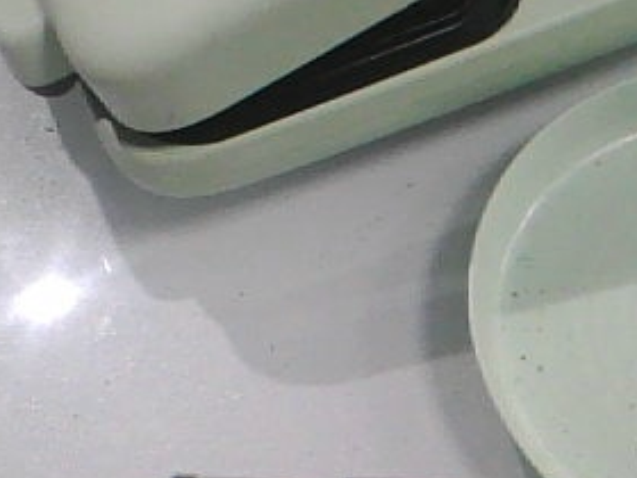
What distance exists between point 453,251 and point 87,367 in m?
0.133

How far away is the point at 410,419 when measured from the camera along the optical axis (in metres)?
0.364

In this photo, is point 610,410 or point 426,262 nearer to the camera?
point 610,410

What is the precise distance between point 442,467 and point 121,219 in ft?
0.483

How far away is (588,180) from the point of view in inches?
15.59

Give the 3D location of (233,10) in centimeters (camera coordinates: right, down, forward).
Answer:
(-2.3, -6.2, 30.9)

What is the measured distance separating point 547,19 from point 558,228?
71 millimetres

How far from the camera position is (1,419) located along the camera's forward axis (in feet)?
1.219

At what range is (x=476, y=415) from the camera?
362mm

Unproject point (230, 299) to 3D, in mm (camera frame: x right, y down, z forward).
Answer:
(-31, 21, 389)

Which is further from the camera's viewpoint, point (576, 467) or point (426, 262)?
point (426, 262)

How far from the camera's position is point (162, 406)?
37.1cm

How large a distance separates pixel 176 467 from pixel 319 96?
128 millimetres

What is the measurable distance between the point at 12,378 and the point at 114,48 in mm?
129

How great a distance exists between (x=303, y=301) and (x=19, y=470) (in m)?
0.110

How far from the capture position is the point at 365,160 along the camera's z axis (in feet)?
1.354

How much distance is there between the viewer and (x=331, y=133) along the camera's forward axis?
36.5cm

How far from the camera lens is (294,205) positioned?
0.406 metres

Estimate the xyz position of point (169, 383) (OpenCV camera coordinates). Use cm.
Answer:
(-5.1, 4.9, 37.5)

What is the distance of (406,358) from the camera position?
37.4 centimetres
